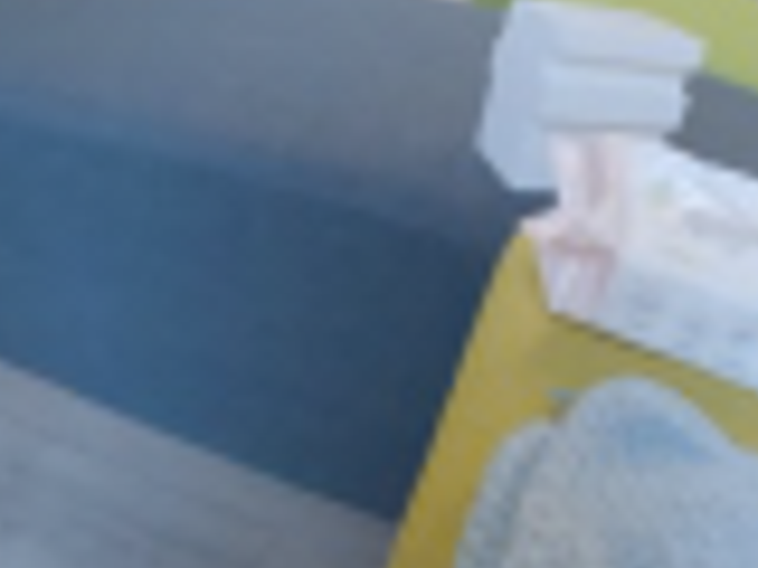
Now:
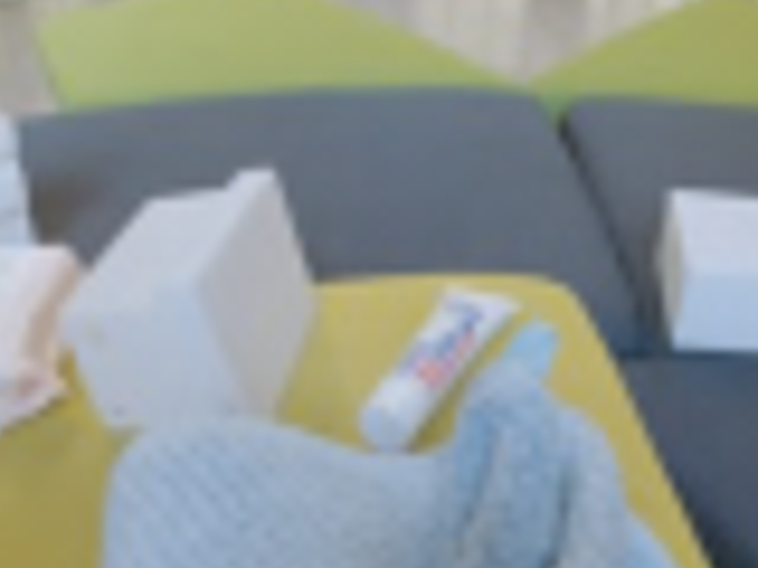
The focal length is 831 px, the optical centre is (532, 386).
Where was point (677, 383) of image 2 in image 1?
out of view
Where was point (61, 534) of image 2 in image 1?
out of view
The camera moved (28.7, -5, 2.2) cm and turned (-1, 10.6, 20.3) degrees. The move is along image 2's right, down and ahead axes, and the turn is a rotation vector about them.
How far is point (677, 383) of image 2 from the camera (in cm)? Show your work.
In image 1: out of view, so can't triangulate
Depth ≈ 47.1 cm
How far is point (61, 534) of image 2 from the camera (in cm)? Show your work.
In image 1: out of view, so can't triangulate
Depth ≈ 28.3 cm
